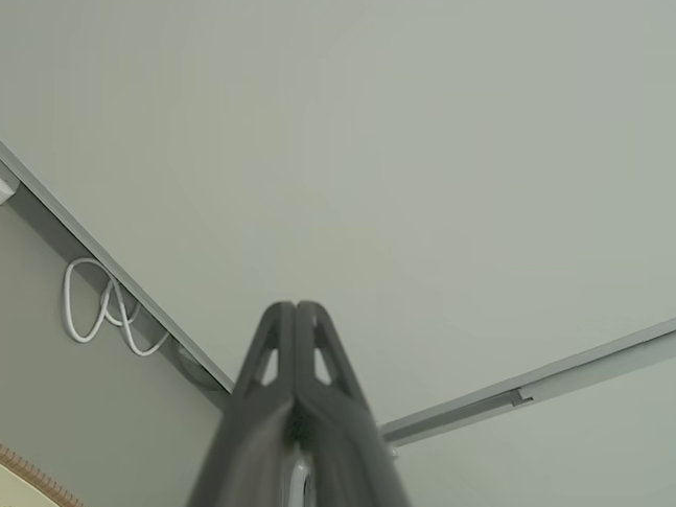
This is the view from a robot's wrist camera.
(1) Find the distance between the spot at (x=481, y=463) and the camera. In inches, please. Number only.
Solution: 38.2
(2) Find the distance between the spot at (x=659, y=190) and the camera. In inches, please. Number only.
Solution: 26.9
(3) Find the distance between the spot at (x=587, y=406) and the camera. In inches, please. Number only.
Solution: 35.0
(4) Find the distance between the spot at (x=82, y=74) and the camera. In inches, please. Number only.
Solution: 23.8
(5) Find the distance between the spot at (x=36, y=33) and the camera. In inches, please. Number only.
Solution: 22.8
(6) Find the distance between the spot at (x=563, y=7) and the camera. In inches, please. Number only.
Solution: 22.7
